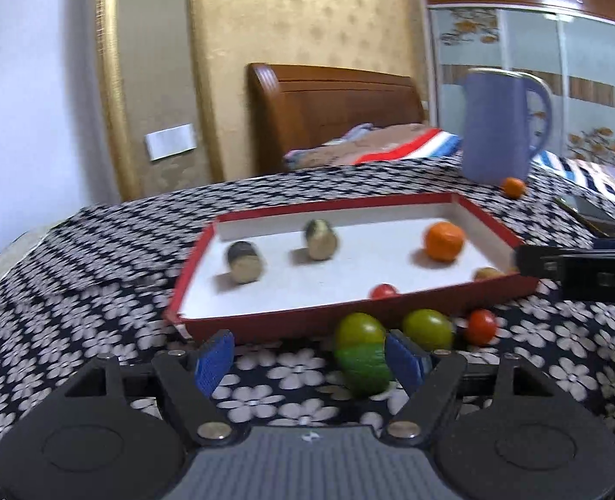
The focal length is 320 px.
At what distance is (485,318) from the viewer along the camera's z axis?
0.674ft

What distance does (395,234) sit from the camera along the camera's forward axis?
37.4 centimetres

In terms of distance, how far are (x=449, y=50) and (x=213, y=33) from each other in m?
3.09

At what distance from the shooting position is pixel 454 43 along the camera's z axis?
2842 mm

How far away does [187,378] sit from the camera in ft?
0.26

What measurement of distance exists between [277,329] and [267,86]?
1232 millimetres

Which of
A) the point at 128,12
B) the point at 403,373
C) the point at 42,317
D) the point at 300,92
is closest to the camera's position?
the point at 403,373

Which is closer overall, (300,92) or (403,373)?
(403,373)

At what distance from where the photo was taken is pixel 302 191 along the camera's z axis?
568 mm

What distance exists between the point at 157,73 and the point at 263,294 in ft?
3.17

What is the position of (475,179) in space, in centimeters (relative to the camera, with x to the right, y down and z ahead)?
(33.4, -14.3, 57.2)

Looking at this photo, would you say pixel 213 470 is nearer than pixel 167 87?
Yes

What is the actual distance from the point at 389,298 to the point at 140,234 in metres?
0.43

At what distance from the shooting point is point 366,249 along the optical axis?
350 millimetres

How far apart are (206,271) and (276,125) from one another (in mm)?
1066

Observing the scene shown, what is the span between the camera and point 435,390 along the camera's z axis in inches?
2.86

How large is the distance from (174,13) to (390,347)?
4.036 ft

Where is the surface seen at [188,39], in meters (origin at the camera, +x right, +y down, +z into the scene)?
(-0.425, -0.752, 0.915)

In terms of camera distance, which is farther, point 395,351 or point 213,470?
point 395,351

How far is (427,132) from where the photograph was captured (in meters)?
1.77

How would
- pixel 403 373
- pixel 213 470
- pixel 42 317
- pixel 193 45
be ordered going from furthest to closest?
pixel 193 45
pixel 42 317
pixel 403 373
pixel 213 470

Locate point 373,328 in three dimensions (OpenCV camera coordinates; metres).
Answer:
(0.044, 0.052, 0.208)

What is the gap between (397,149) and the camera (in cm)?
141.1
